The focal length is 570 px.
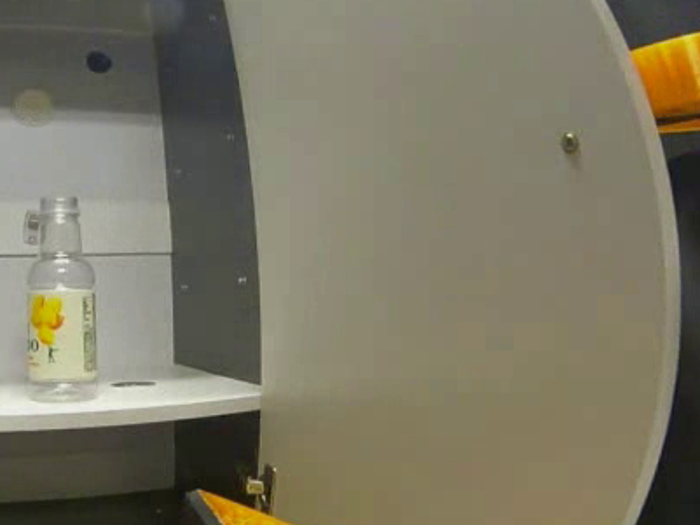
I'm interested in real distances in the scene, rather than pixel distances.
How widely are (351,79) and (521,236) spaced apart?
0.170 meters

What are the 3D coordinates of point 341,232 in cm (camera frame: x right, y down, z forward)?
(-0.6, -2.2, 38.7)

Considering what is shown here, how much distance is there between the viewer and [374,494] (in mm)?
349

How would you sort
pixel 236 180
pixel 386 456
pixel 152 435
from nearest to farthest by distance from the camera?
pixel 386 456 → pixel 236 180 → pixel 152 435

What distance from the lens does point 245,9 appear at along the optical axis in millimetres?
460

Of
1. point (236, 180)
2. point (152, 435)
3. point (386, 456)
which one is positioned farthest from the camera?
point (152, 435)

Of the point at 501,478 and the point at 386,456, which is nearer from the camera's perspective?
the point at 501,478

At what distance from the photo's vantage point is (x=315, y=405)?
1.331 feet

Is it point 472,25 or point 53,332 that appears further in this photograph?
point 53,332

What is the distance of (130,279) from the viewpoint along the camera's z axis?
0.638m

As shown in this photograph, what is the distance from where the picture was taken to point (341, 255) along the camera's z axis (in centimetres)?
38.8

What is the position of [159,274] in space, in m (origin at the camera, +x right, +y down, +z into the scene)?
(-0.235, 0.018, 0.662)

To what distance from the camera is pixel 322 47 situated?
0.385 metres

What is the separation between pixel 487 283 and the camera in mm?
294

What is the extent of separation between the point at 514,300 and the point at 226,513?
0.629 ft

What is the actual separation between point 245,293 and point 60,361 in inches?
7.21

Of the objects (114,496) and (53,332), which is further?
(114,496)

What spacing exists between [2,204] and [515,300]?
0.557 m

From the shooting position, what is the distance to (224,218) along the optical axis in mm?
539

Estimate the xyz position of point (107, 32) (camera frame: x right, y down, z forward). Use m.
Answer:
(-0.295, -0.358, 0.643)

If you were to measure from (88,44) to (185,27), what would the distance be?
0.160 m

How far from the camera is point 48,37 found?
0.592 m

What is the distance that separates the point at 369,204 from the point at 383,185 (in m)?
0.019
